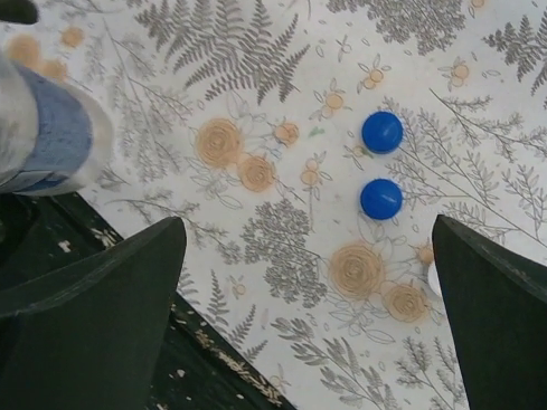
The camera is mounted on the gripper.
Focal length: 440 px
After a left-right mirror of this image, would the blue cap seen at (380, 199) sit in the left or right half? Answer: Left
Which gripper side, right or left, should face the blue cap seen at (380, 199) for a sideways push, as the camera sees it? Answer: Right
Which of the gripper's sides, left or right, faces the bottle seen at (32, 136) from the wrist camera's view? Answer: Left
